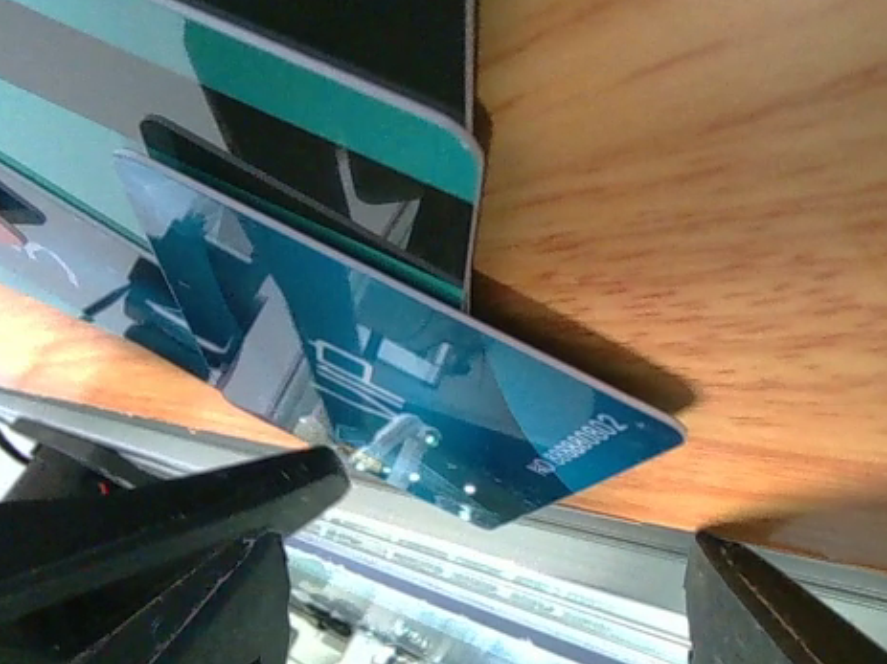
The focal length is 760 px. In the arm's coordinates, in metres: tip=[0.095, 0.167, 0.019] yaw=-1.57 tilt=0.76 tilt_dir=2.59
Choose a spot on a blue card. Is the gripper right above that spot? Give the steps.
Blue card: at (435, 404)
Spot straight below the gripper: (521, 496)
Offset right in the image ~ -0.011 m
Offset up in the image ~ 0.021 m
Image right, in the arm's axes = (cos(yaw), sin(yaw)) = (cos(-1.57), sin(-1.57)) = (0.001, -1.000)
Image up, in the arm's axes = (-sin(yaw), cos(yaw)) = (1.000, 0.001)
Move = offset right * image right + offset up * image up = -0.011 * (0.001, -1.000) + 0.021 * (1.000, 0.001) = (0.021, 0.011) m
Goal = tip + move = (0.095, 0.167) + (0.021, 0.011) = (0.116, 0.178) m
Distance to move = sqrt(0.021**2 + 0.011**2) = 0.024 m
Lined up (within 0.02 m)? 0.024 >= 0.02, so no
